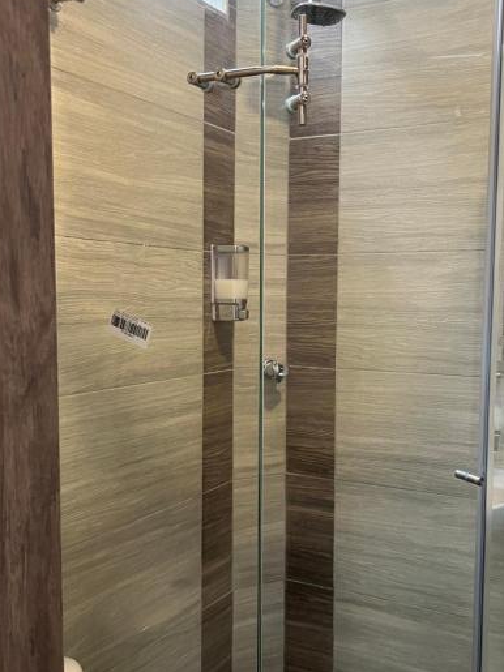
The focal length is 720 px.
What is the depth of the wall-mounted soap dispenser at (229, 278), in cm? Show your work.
Opposite edges: (229, 244), (229, 322)
True size ≈ 17.7 cm
Size in pixels = 322 - 244 = 78 px
Depth = focal length * true size / size in pixels = 720 * 17.7 / 78 = 163.4 cm
